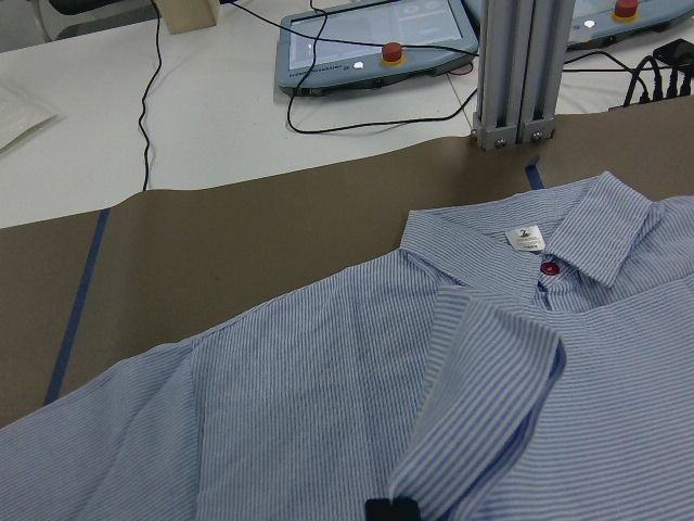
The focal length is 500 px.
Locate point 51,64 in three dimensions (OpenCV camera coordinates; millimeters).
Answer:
(-569, -372, 957)

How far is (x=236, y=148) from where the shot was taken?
703 mm

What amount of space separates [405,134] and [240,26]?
47.0 centimetres

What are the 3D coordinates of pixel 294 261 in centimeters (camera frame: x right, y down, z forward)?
(-4.5, 0.2, 41.4)

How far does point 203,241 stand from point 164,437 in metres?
0.175

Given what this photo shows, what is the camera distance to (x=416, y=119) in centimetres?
68.2

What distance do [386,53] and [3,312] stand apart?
1.833ft

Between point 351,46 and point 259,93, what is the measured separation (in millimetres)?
159

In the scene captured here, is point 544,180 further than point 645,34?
No

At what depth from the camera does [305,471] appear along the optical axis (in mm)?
304

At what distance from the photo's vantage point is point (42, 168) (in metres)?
0.742

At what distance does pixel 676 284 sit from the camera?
34.3 centimetres

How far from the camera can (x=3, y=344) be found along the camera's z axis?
0.406m

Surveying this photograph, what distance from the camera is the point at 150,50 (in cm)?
93.3

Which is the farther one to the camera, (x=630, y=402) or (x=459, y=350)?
(x=630, y=402)

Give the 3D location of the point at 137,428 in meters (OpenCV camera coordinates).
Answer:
(-0.143, 0.115, 0.339)

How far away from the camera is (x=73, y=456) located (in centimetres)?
33.5

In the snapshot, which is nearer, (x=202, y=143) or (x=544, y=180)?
(x=544, y=180)

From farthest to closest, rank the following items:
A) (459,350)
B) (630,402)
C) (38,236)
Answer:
(38,236) → (630,402) → (459,350)

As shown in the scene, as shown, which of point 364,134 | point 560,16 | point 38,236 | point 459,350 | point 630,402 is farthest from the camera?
point 364,134

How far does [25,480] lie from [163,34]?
873 millimetres

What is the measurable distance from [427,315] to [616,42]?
1.934 feet

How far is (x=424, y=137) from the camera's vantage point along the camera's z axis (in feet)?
2.159
